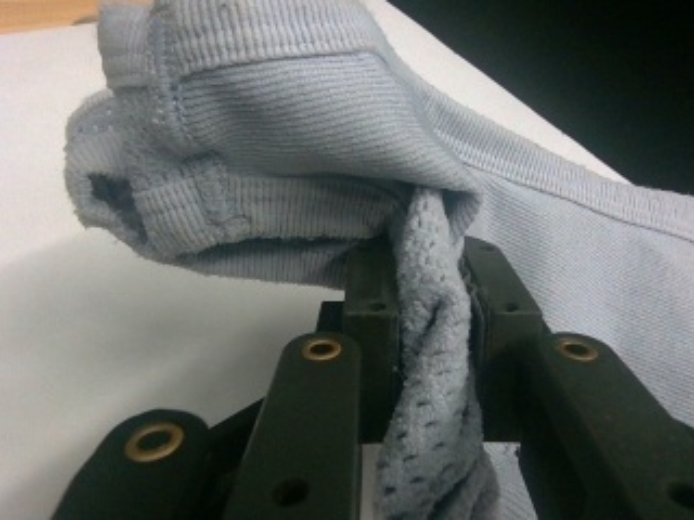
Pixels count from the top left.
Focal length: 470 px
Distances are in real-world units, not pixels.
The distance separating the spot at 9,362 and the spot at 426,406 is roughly 17.0 centimeters.
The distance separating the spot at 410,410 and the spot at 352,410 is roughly 1.8 centimeters.
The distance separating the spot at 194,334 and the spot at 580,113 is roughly 45.9 centimeters.
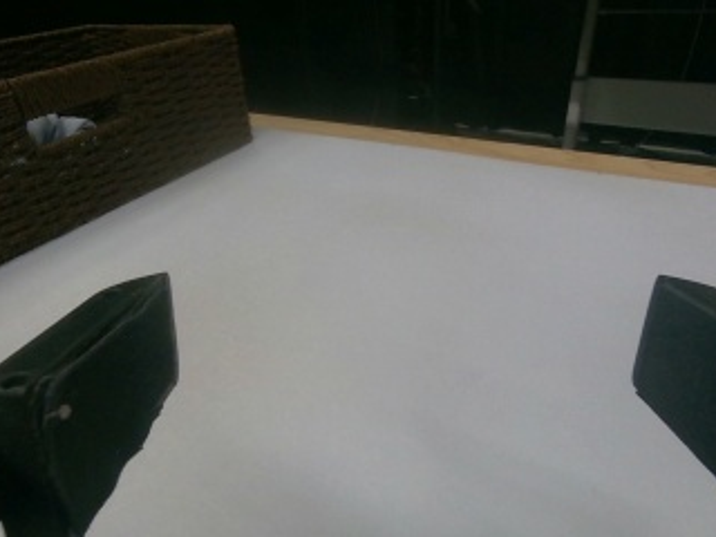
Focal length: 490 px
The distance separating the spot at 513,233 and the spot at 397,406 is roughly 17.5 centimeters.
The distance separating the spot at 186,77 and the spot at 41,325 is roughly 27.0 centimeters.
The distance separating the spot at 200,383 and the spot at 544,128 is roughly 191.0 centimeters.
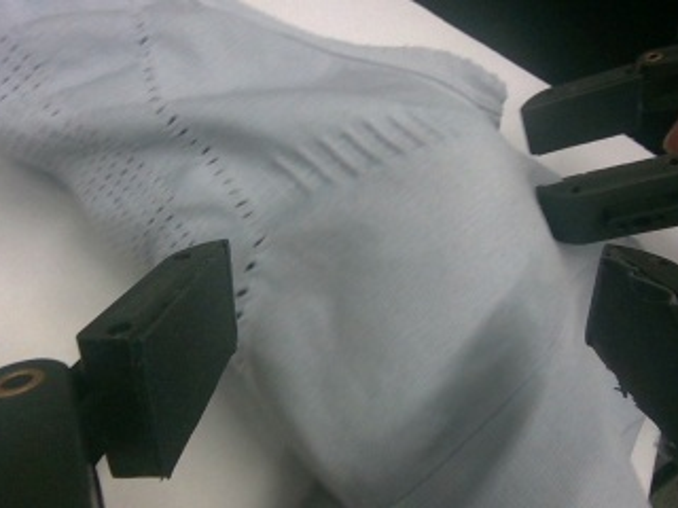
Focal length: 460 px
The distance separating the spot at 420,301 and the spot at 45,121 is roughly 11.3 centimeters.
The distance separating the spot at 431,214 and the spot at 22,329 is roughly 13.0 centimeters.
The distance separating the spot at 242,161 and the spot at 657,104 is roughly 14.9 centimeters.
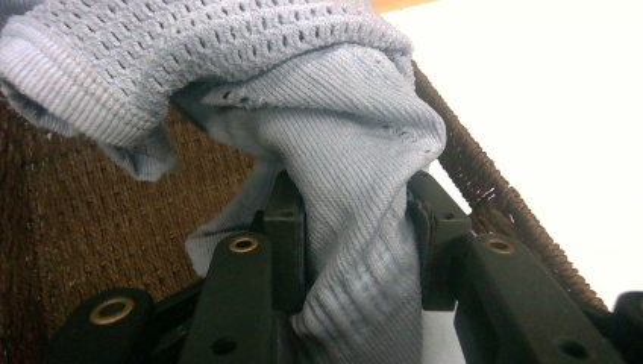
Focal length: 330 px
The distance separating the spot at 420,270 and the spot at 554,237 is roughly 27.6 centimeters.
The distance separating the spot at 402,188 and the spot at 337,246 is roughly 2.4 centimeters.
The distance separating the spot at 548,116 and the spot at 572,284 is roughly 27.9 centimeters.
